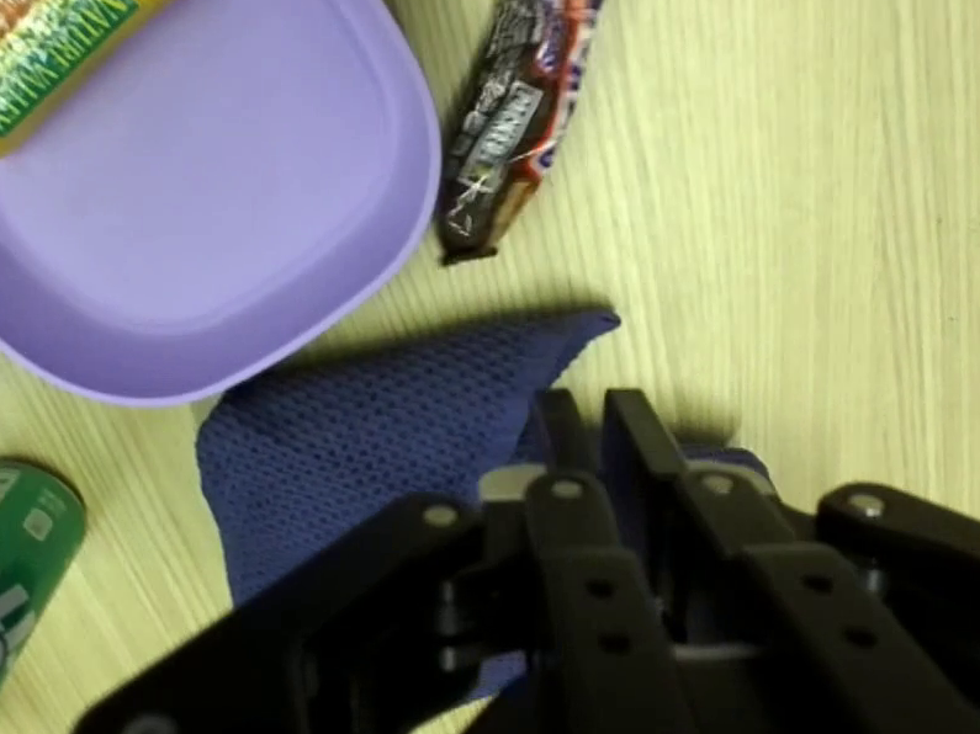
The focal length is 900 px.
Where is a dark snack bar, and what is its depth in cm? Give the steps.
Position in the image: (524, 92)
Edges: (471, 70), (576, 107)
Apparent span = sqrt((576 - 471)^2 + (107 - 70)^2) = 111 px
Actual span ≈ 3.6 cm
Distance = focal length * actual span / apparent span = 900 * 3.6 / 111 = 29.2 cm
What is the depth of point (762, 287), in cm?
33.5
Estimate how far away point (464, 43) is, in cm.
29.6
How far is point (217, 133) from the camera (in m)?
0.31
